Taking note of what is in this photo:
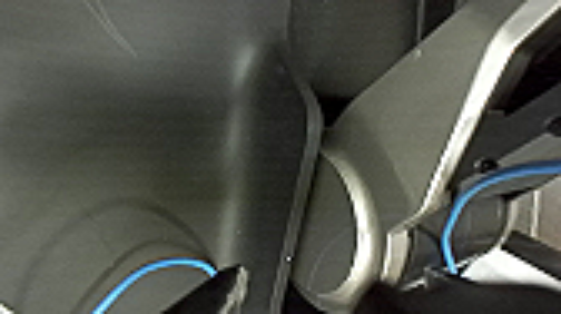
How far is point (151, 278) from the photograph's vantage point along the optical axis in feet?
0.63

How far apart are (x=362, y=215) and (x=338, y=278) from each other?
44 millimetres

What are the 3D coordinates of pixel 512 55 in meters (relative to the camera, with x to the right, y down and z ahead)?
(0.106, -0.049, 0.133)

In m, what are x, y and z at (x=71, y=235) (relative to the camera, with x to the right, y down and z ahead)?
(-0.111, 0.038, 0.161)

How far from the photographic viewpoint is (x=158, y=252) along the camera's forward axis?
0.19 metres

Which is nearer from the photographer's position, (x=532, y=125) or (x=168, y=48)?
(x=532, y=125)

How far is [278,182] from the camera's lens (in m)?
0.19

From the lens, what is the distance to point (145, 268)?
0.17 m

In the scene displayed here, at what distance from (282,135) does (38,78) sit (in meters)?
0.13

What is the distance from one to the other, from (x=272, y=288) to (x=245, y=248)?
35 mm

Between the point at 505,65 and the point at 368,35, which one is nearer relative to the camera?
the point at 505,65

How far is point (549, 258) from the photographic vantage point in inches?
27.97

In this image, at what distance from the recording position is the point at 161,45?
0.16 m

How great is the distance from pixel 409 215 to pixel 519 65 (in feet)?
0.29

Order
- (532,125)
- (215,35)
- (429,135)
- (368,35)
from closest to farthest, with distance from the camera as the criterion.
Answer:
1. (532,125)
2. (429,135)
3. (215,35)
4. (368,35)

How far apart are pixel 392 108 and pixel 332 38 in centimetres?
12.3

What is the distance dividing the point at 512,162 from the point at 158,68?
0.595 ft

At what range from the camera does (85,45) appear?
0.475 ft

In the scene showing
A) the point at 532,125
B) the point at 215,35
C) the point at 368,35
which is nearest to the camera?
the point at 532,125

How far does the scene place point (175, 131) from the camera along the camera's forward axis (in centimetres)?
17.6

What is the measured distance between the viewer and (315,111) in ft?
0.58

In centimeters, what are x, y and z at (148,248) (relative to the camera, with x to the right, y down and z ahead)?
(-7.9, 5.2, 18.6)

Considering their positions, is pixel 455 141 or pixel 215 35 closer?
pixel 455 141
